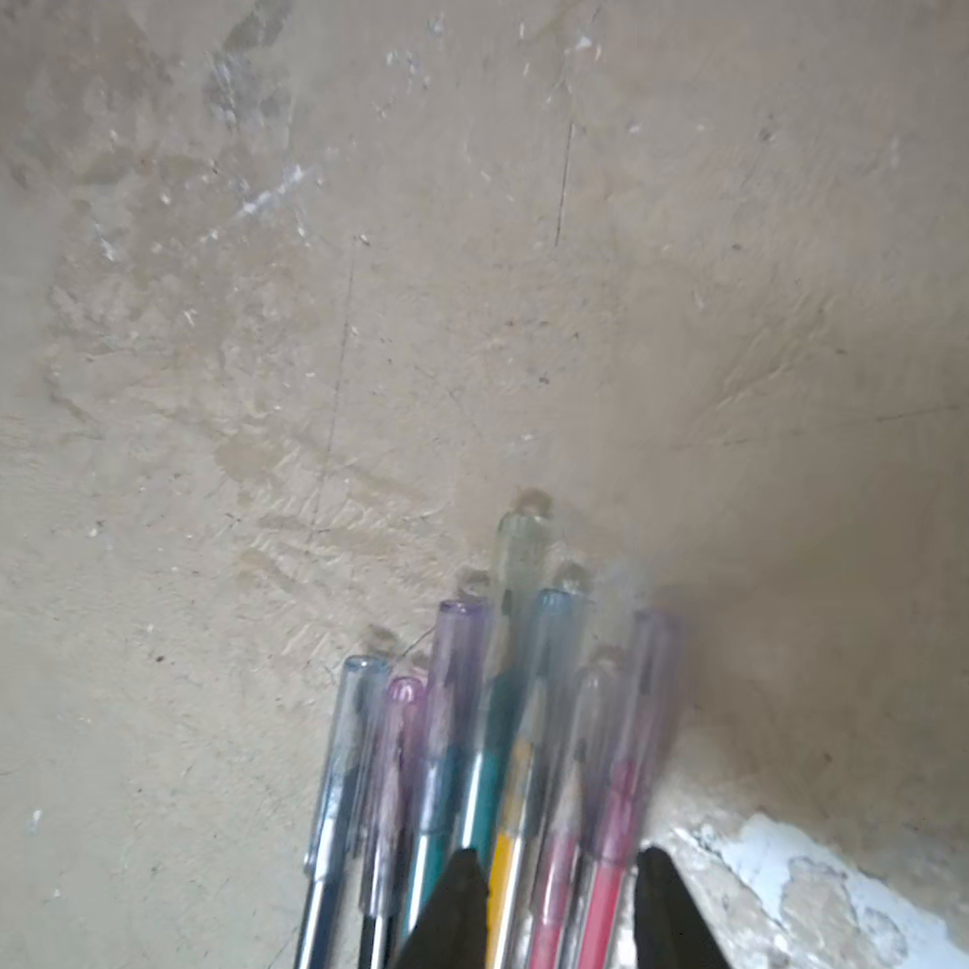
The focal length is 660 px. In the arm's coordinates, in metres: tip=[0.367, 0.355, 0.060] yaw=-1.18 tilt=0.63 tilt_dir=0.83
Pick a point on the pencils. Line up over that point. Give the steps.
Pencils: pixel (599, 936)
Where the gripper would land: (615, 806)
Error right in the image ≈ -0.005 m
Error up in the image ≈ -0.025 m
Image right, in the arm's axes = (cos(yaw), sin(yaw)) = (cos(-1.18), sin(-1.18)) = (0.381, -0.925)
Image up, in the arm's axes = (-sin(yaw), cos(yaw)) = (0.925, 0.381)
Move = error right · image right + error up · image up = -0.005 · (0.381, -0.925) + (-0.025) · (0.925, 0.381) = (-0.025, -0.005) m
New position = tip + move = (0.367, 0.355) + (-0.025, -0.005) = (0.342, 0.350) m
Distance to move = √((-0.025)² + (-0.005)²) = 0.025 m
Lined up to begin with (within 0.02 m)? 0.025 ≥ 0.02, so no
